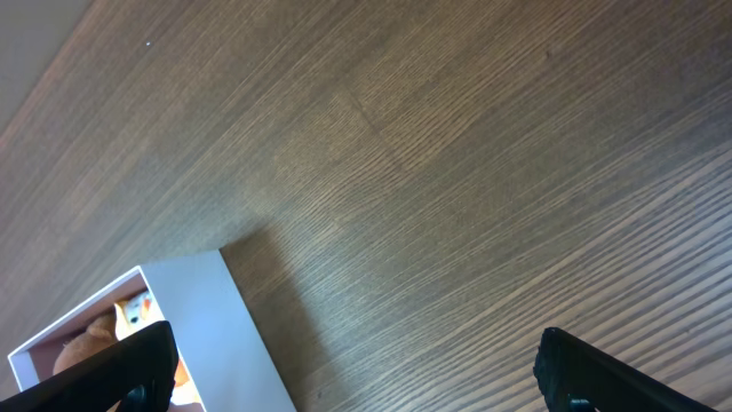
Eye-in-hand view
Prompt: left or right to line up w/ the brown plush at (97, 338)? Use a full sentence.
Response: Measured against the claw, the brown plush at (97, 338) lies left.

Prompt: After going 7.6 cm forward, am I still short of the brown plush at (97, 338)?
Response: yes

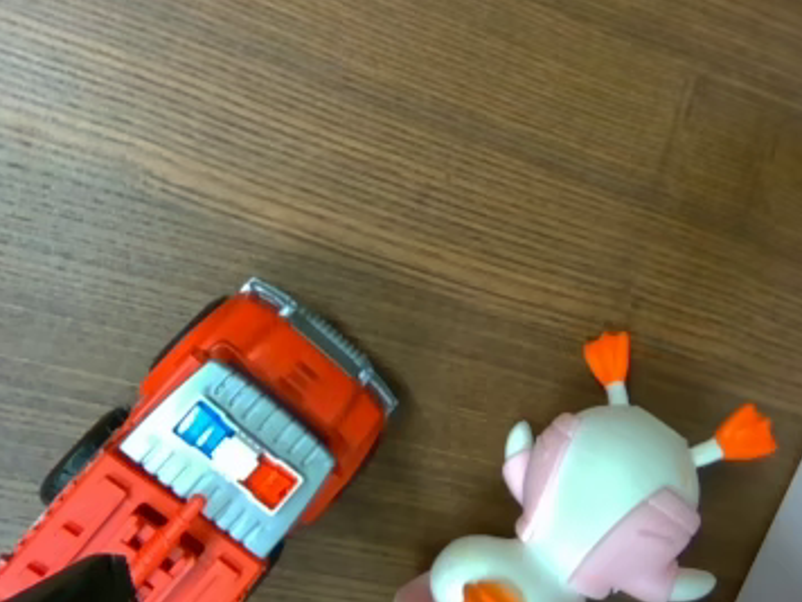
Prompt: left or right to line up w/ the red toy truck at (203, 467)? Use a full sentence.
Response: Measured against the claw, the red toy truck at (203, 467) lies left.

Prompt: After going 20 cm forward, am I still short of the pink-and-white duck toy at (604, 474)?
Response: no

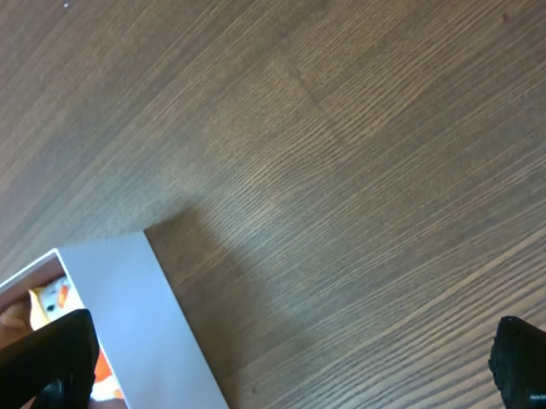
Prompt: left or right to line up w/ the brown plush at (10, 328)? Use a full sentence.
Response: Measured against the claw, the brown plush at (10, 328) lies left.

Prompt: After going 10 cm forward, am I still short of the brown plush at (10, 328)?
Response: yes

